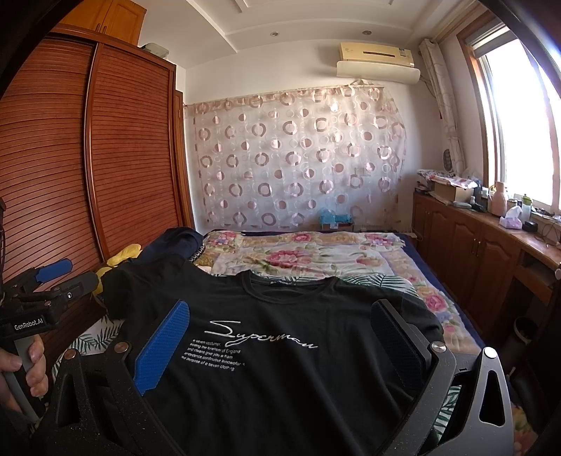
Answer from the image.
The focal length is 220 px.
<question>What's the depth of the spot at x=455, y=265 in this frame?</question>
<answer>3.9 ft</answer>
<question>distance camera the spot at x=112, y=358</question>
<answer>0.2 ft</answer>
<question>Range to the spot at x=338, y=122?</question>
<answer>6.0 ft</answer>
